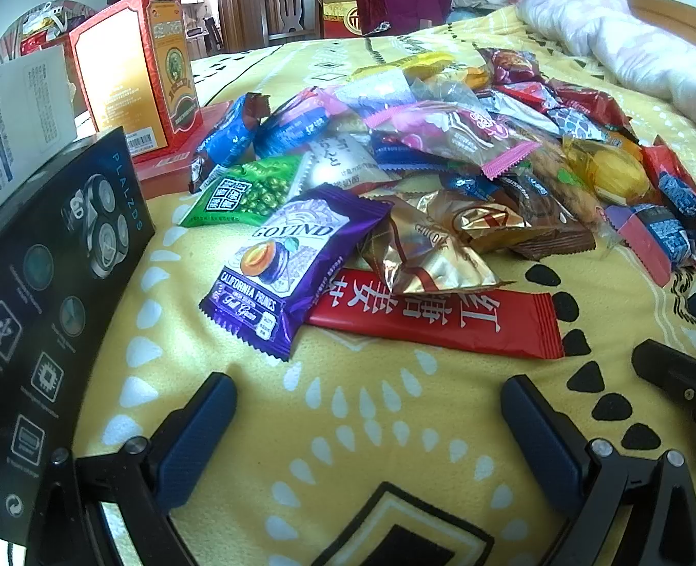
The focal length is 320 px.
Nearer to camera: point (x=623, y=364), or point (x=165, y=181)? point (x=623, y=364)
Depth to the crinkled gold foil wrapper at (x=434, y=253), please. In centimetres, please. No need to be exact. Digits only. 11
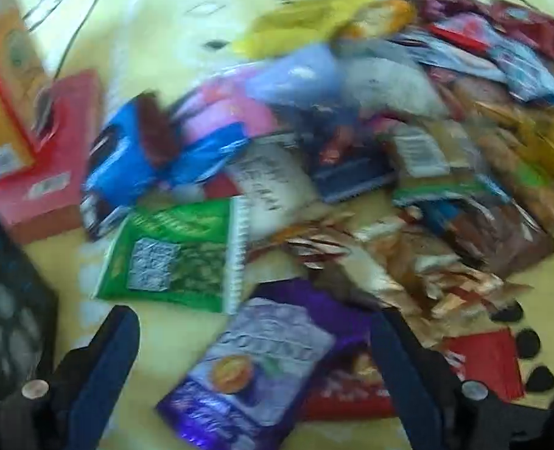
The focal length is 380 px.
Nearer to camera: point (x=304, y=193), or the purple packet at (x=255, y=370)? purple packet at (x=255, y=370)
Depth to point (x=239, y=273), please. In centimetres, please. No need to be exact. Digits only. 16
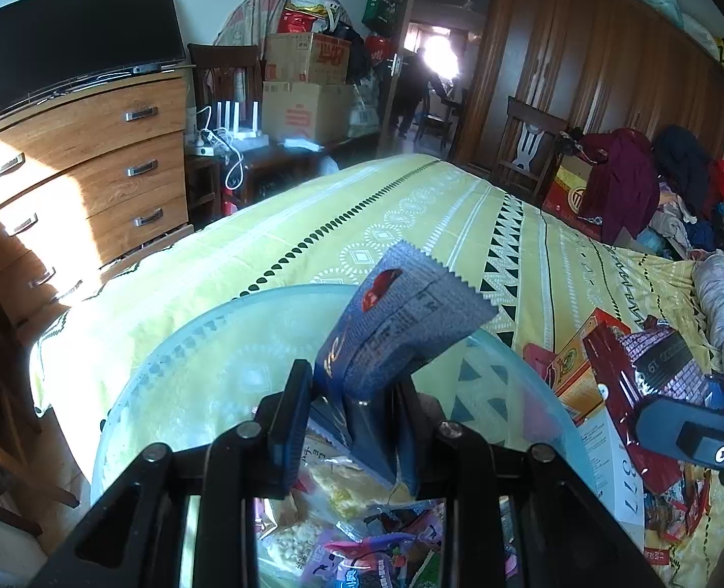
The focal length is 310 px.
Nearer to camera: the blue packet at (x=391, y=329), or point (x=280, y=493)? point (x=280, y=493)
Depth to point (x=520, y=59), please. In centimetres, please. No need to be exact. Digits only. 137
